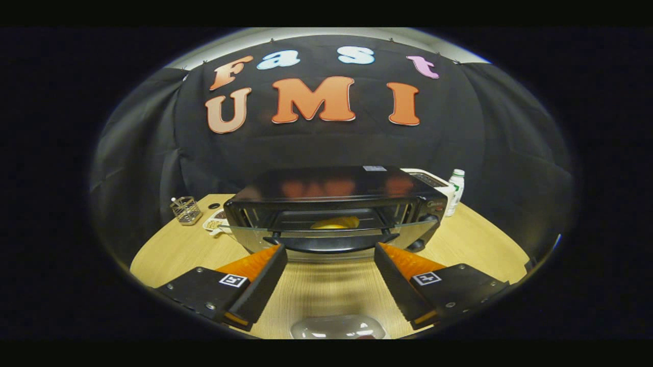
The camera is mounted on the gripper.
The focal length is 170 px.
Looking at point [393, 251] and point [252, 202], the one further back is point [252, 202].
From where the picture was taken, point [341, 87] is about 666 millimetres away.
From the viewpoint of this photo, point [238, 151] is 821 millimetres away.
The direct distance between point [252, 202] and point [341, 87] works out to 753 millimetres.
